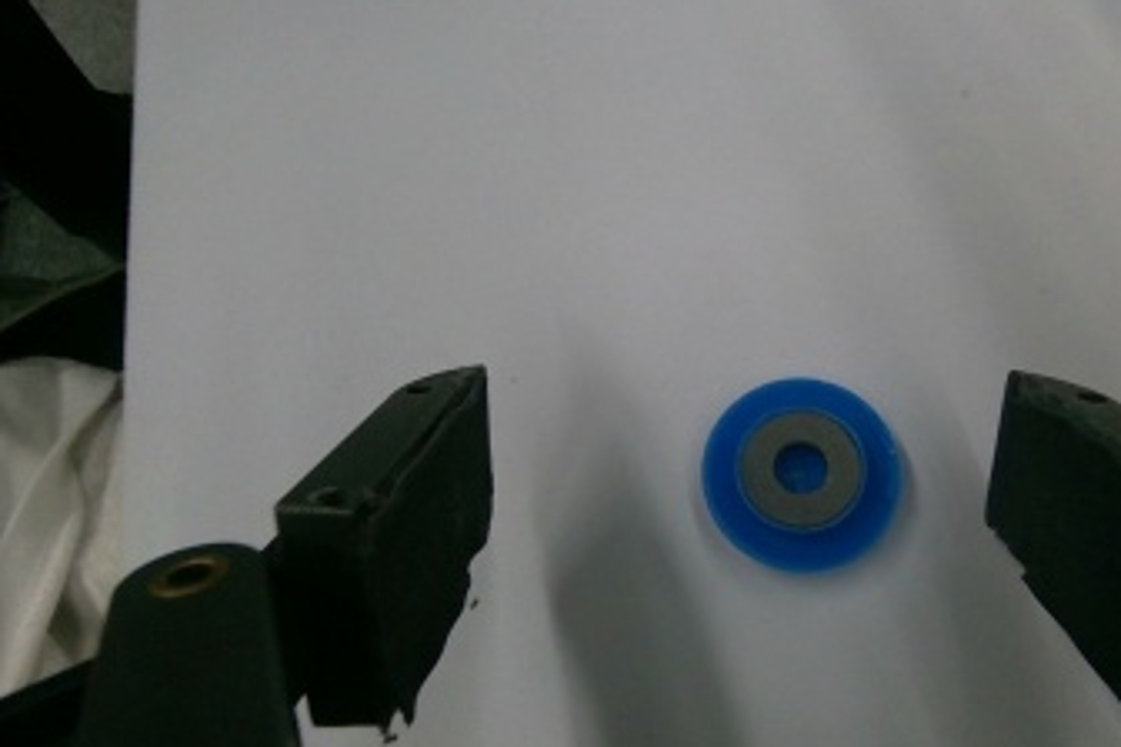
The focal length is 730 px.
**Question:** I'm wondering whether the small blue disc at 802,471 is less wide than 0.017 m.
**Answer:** nope

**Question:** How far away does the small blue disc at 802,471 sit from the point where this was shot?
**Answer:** 11.2 cm

